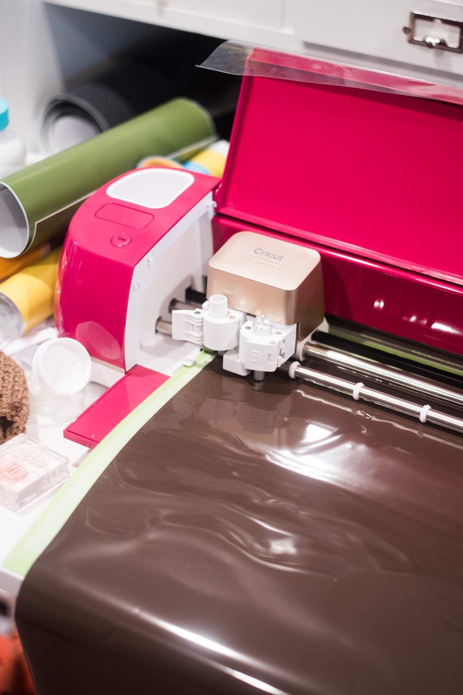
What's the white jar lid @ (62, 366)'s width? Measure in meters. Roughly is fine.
0.04m
